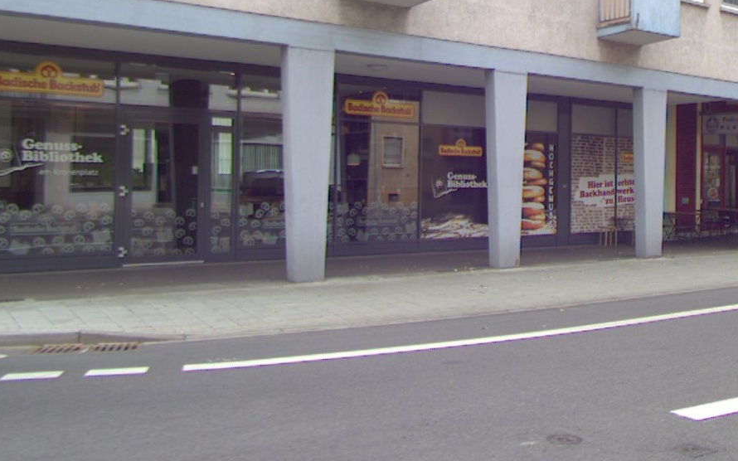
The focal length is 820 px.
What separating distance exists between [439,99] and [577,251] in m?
4.21

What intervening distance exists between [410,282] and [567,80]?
7.10 metres

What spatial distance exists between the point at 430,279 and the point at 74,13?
5.84 meters

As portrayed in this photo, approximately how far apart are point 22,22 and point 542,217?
440 inches

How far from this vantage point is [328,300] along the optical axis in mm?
10779

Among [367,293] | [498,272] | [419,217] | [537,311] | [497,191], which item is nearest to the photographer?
[537,311]

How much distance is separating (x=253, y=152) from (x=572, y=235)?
9.31m

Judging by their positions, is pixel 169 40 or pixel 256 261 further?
pixel 256 261

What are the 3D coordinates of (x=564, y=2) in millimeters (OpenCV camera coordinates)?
(3631, -4093, 14708)

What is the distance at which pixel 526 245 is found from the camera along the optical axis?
17654mm

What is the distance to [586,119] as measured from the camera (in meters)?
19.0

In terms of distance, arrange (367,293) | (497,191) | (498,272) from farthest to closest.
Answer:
(497,191), (498,272), (367,293)

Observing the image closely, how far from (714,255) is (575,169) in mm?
4542

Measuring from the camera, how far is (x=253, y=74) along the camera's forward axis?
16.8m

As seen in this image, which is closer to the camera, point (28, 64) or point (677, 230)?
point (28, 64)

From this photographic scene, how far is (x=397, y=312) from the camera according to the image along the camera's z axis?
10.1 meters

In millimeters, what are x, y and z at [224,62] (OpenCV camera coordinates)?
(-2492, -2850, 14794)

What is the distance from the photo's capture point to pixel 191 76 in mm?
17162

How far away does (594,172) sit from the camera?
63.7 ft

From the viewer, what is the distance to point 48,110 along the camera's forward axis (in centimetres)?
2121

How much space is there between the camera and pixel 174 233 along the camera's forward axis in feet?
56.9

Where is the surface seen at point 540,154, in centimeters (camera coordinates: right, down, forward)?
(395, -167, 1850)

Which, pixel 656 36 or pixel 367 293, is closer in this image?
pixel 367 293
